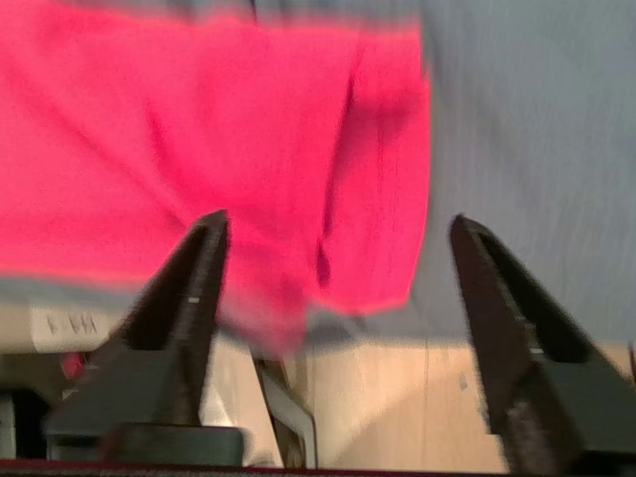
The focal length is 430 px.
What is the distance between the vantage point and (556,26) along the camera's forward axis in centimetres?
19.1

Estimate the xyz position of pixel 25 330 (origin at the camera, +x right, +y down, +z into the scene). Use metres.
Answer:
(-0.382, 0.120, 0.538)

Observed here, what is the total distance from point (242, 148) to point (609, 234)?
0.174 meters

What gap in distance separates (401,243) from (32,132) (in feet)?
0.605

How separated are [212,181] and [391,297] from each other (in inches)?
4.02

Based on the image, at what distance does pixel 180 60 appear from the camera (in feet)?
0.633

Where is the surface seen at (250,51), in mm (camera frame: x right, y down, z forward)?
(-31, -84, 192)

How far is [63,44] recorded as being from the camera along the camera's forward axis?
0.195 m

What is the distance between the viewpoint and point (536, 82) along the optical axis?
192 mm

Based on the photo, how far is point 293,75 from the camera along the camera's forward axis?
0.192m

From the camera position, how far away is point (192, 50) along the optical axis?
0.192m

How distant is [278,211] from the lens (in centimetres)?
20.1

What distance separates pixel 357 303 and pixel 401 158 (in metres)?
0.073

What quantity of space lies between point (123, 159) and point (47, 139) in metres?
0.040

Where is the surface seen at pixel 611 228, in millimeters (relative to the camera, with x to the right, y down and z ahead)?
(136, -4, 201)

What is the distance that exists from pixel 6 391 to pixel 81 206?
20.06 inches

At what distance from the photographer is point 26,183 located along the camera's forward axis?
202 millimetres

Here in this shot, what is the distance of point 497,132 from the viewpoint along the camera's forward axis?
0.194 m
